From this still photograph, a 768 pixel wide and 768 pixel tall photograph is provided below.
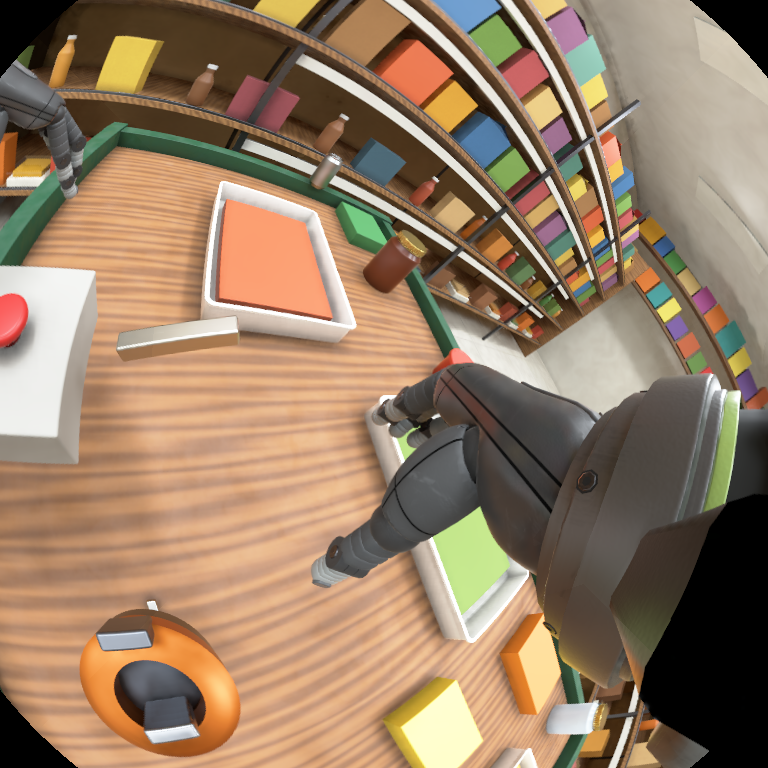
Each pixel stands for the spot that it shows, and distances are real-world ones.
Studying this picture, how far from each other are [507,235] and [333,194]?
286.9cm

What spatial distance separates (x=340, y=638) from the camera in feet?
0.884

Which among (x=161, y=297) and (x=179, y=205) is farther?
(x=179, y=205)

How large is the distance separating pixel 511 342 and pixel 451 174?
2.996m

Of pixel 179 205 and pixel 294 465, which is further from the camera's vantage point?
pixel 179 205

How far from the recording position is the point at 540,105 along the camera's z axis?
93.8 centimetres

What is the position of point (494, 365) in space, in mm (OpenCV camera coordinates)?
(1291, -216, 3292)

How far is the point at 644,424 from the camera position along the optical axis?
3.1 centimetres

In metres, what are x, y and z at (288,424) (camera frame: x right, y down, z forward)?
(-0.134, 0.057, 0.398)

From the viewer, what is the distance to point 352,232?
796mm

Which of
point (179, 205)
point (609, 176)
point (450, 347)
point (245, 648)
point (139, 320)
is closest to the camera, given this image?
point (245, 648)

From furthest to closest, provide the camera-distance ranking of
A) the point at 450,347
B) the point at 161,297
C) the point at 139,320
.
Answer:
1. the point at 450,347
2. the point at 161,297
3. the point at 139,320

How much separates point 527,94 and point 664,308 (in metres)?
4.263

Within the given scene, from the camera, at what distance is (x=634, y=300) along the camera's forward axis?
4.026m

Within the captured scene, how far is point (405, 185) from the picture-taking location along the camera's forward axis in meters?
1.798

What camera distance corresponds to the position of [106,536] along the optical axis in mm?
174

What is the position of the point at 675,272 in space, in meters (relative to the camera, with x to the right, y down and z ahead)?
(4.599, -1.759, 2.797)

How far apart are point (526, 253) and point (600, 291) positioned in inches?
50.86

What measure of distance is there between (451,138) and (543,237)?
1401mm

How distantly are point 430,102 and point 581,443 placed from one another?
5.256 ft

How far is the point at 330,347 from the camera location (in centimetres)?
53.3

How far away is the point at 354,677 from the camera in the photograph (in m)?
0.242

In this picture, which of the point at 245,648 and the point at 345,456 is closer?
the point at 245,648
